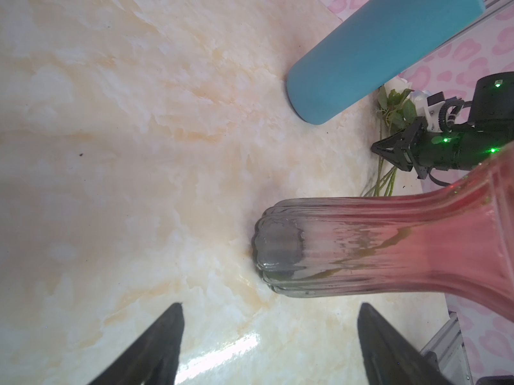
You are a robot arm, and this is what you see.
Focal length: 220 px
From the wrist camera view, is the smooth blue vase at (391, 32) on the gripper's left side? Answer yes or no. no
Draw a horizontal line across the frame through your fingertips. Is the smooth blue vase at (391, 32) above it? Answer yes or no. yes
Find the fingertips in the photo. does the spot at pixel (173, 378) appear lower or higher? lower
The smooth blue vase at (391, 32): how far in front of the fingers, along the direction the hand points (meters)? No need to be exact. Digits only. 0.21
